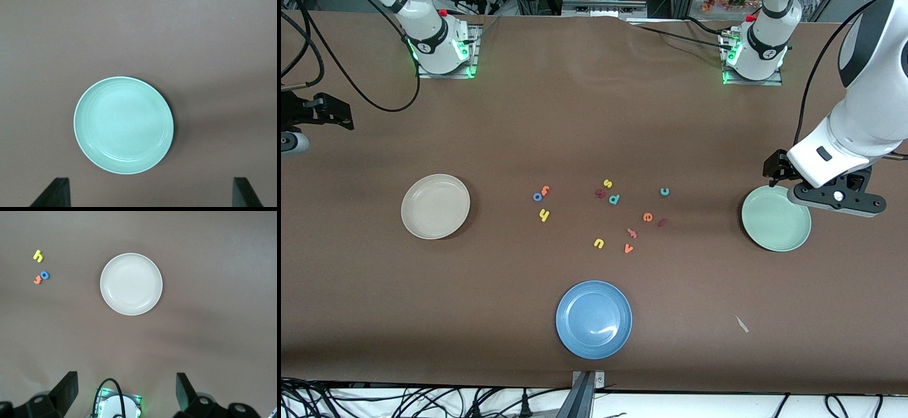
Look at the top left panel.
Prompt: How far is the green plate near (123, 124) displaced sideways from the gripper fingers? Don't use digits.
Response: Left by eight centimetres.

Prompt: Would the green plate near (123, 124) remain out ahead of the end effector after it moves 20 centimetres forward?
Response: Yes.

